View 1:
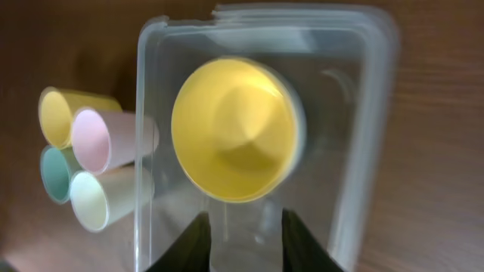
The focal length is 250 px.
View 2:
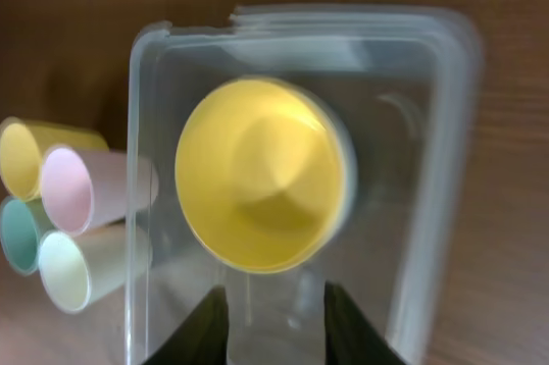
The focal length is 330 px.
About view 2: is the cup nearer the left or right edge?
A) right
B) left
B)

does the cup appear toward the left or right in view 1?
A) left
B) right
A)

